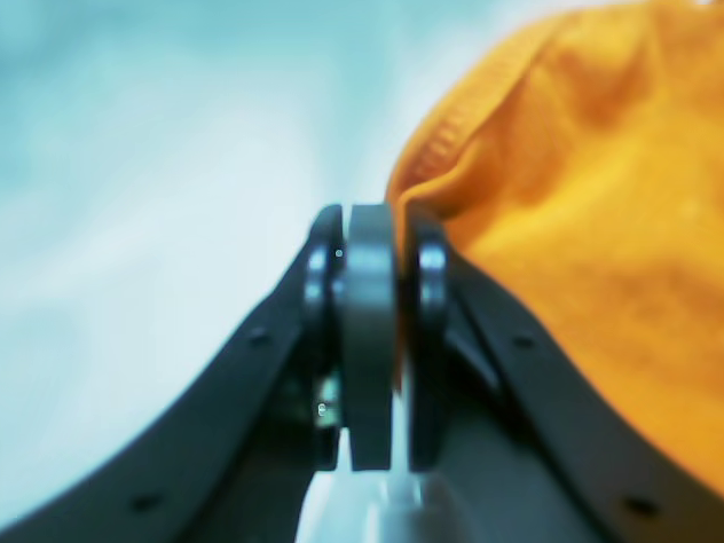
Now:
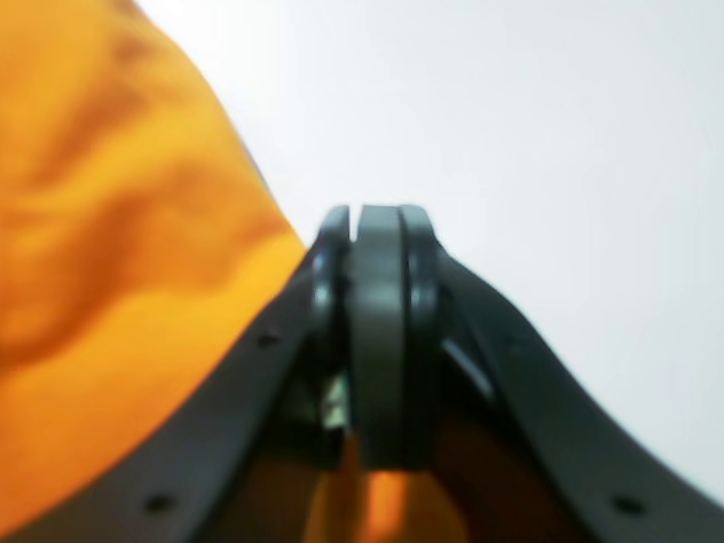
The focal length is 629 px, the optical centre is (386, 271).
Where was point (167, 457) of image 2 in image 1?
on the gripper
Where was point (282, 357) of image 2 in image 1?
on the gripper
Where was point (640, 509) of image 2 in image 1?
on the gripper
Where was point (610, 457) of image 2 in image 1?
on the gripper
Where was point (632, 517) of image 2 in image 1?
on the gripper
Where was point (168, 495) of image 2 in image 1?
on the gripper
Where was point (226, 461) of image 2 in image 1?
on the gripper
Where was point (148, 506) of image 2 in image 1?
on the gripper
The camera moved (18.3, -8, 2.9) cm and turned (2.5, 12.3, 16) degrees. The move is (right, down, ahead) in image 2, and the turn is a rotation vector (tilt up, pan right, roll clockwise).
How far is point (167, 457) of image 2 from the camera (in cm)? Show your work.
In image 1: it moves with the camera, so can't triangulate
Depth: about 6.5 cm
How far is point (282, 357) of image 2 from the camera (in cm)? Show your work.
In image 1: it moves with the camera, so can't triangulate
Depth: about 8.1 cm
